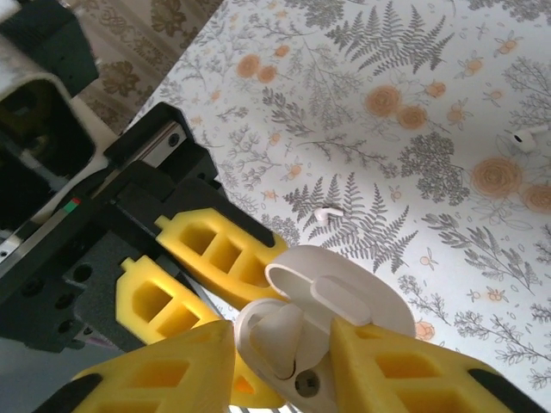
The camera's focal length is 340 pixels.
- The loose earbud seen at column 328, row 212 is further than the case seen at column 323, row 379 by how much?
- 28.6 centimeters
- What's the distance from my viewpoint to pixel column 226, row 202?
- 11.8 centimeters
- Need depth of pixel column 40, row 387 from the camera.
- 52.1 centimeters
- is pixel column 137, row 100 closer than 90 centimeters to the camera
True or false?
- True
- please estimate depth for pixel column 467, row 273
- 31.1 centimeters
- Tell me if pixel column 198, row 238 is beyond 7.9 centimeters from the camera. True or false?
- True
